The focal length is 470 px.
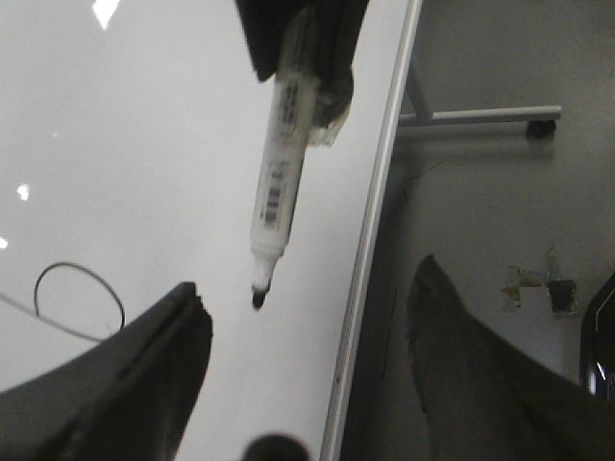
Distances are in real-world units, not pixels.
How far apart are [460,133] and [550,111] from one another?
0.206 metres

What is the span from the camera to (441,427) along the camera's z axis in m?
0.092

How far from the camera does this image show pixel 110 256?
1.041 feet

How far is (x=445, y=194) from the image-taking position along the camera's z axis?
1144mm

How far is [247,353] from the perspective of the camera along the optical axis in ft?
1.164

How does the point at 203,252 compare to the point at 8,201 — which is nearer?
the point at 8,201

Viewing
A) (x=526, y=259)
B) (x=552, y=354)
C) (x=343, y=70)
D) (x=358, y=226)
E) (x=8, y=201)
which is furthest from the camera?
(x=526, y=259)

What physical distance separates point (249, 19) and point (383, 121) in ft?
1.117

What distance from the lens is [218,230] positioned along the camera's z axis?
35.9 cm

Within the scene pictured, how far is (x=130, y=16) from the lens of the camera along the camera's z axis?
0.350 meters

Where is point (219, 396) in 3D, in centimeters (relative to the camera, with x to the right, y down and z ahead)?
(-6.4, 13.4, 33.9)

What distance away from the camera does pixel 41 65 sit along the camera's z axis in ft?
1.029

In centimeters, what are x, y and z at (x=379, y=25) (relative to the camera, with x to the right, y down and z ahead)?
(7.2, -18.7, 48.2)

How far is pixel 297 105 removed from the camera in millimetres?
157

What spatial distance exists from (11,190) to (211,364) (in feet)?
0.571

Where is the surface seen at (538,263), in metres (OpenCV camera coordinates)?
(0.481, 0.114, 0.991)

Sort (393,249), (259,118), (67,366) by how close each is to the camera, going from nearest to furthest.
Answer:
(67,366), (259,118), (393,249)

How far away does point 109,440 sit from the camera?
68 mm

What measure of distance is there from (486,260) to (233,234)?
0.817 m

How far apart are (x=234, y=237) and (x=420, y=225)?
0.845 m

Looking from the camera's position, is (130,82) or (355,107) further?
(355,107)

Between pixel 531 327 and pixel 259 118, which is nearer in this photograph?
pixel 259 118

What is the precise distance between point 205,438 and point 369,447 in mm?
778
